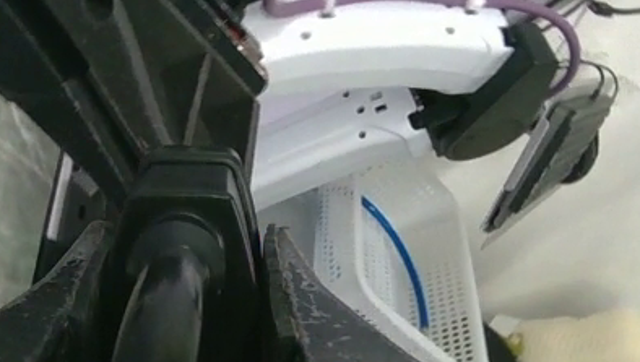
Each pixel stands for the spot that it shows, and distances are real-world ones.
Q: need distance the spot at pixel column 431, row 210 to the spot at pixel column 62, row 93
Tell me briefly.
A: About 97.8 centimeters.
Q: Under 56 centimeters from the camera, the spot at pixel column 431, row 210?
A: No.
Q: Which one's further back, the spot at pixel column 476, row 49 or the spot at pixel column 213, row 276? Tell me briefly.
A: I think the spot at pixel column 476, row 49.
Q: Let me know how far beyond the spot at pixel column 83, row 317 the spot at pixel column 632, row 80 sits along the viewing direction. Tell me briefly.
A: Around 112.8 centimeters deeper.
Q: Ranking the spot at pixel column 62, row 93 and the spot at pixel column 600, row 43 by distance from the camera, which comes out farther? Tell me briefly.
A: Looks like the spot at pixel column 600, row 43.
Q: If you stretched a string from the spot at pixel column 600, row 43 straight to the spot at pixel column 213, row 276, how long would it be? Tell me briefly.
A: 114.0 centimeters
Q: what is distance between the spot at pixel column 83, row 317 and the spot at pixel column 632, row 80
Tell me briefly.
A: Approximately 126.5 centimeters.
